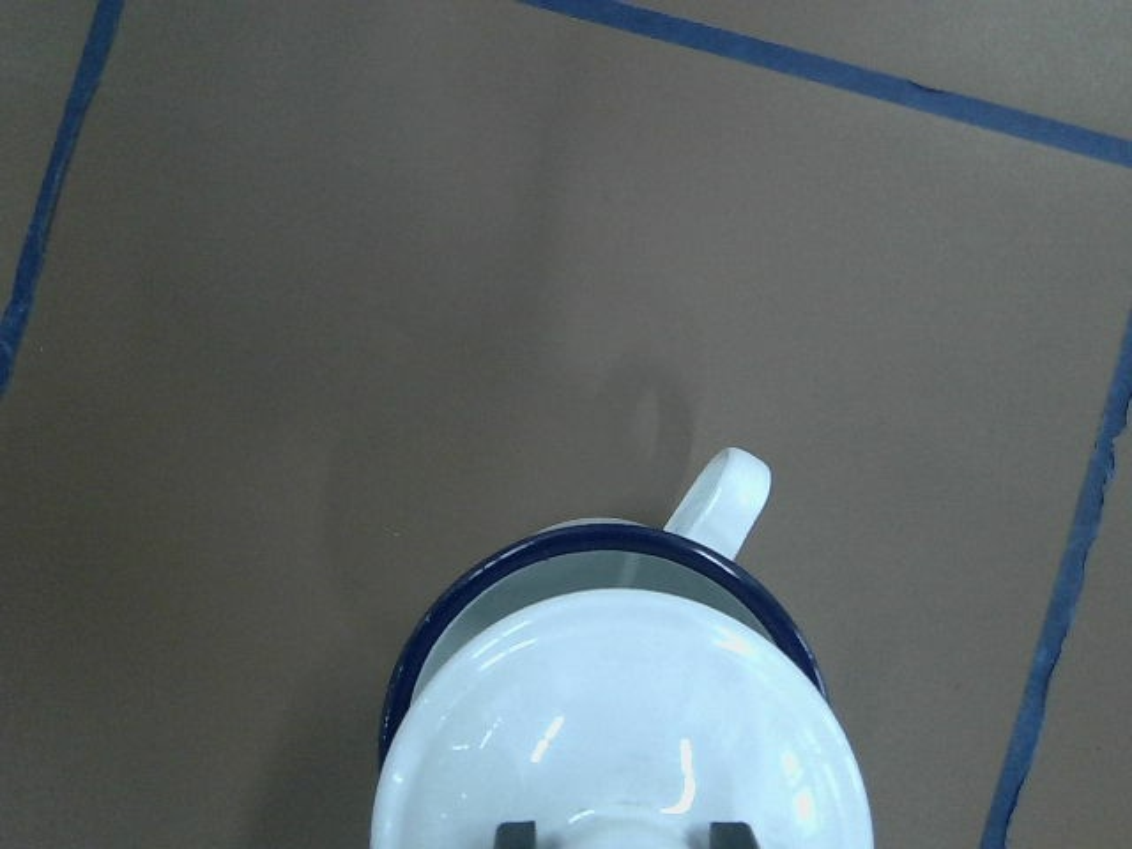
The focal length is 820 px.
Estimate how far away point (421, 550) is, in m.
0.30
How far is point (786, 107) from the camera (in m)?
0.30
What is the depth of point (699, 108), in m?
0.30
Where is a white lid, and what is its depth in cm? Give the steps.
Location: (619, 726)
Edge pixels: (404, 718), (833, 718)
Size in the image = 833 - 404 = 429 px
Real size ≈ 8.4 cm
Depth = focal length * real size / size in the image = 820 * 8.4 / 429 = 16.1 cm
